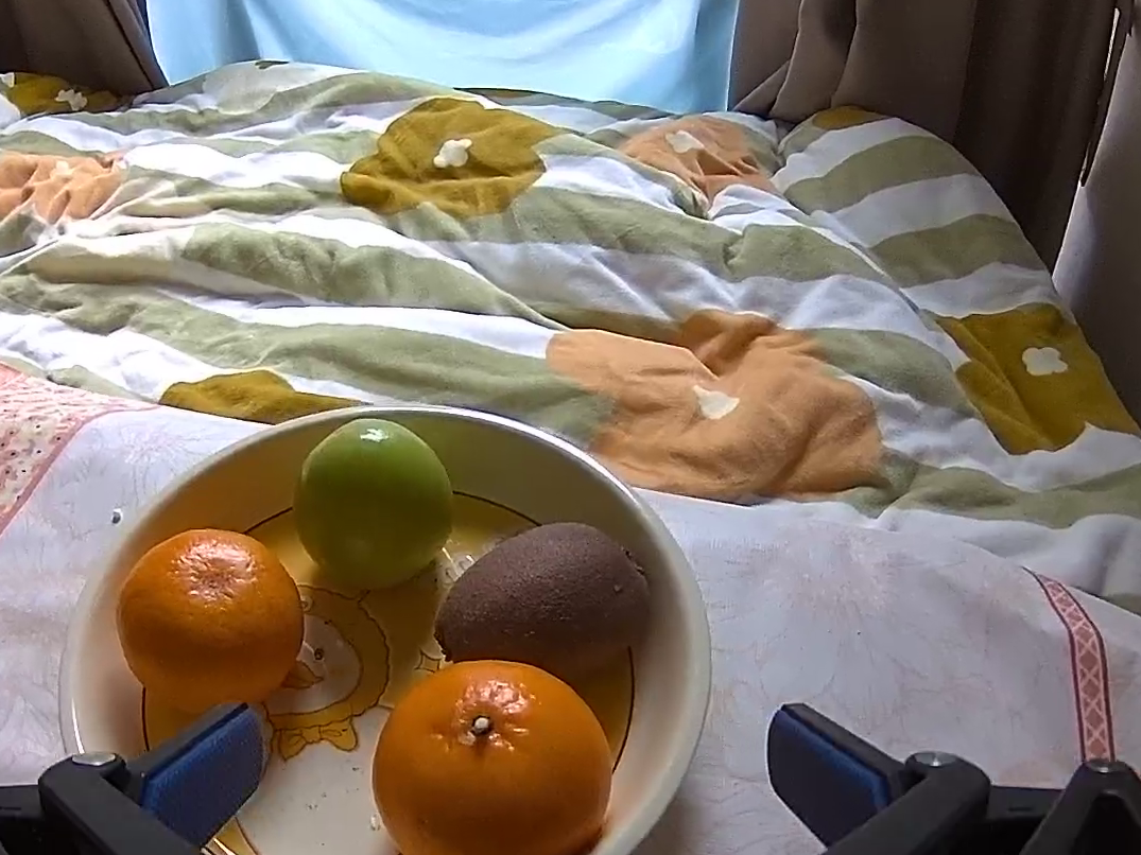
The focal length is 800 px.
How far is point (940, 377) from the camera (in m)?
0.626
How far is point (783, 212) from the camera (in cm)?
84.5
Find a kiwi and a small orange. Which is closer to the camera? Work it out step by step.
Kiwi: pixel (558, 595), depth ≈ 23.0 cm
Small orange: pixel (494, 768), depth ≈ 18.1 cm
Compare the depths: 18.1 < 23.0
Closer to the camera: small orange
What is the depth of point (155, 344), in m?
0.712
